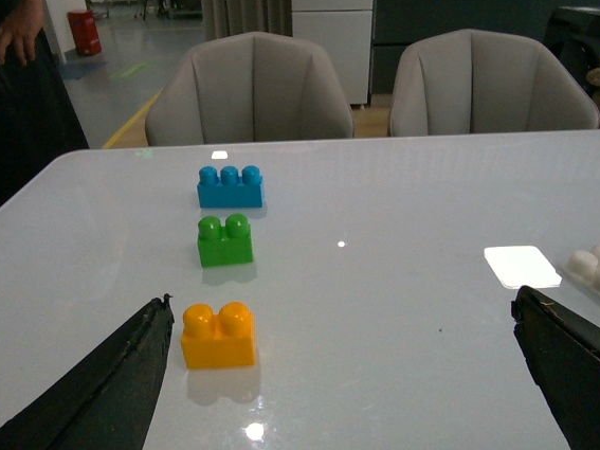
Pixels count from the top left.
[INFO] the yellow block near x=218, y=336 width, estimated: 2.5 in
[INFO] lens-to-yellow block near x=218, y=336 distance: 14.5 in
